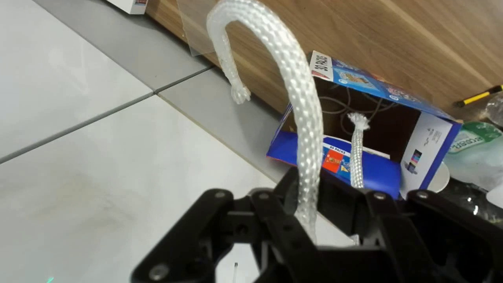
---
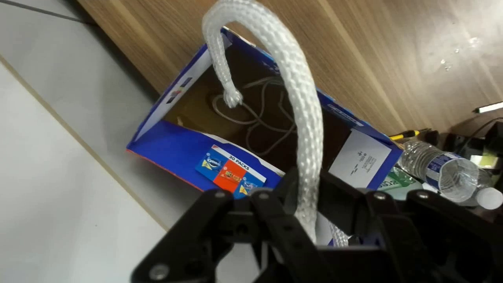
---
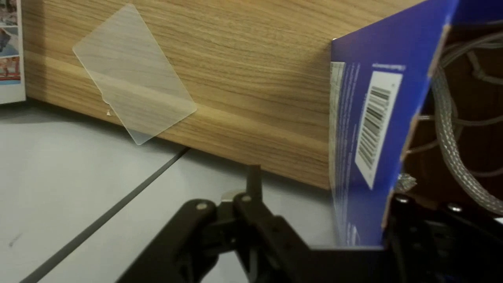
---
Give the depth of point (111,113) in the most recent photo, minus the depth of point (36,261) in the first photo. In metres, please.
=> 0.107 m
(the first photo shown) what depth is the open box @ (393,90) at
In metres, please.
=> ~0.471 m
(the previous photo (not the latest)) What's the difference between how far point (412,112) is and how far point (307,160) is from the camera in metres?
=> ~0.393 m
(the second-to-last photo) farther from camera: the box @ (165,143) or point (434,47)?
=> point (434,47)
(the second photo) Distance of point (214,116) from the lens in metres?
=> ~0.529 m
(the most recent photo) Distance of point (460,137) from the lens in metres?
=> ~0.299 m
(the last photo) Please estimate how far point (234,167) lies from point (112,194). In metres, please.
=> ~0.166 m
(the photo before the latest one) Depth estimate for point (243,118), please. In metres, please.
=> ~0.528 m
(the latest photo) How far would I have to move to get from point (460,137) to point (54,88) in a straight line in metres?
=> ~0.461 m
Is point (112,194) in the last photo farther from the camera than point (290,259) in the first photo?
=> yep
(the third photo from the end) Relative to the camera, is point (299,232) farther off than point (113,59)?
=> nope
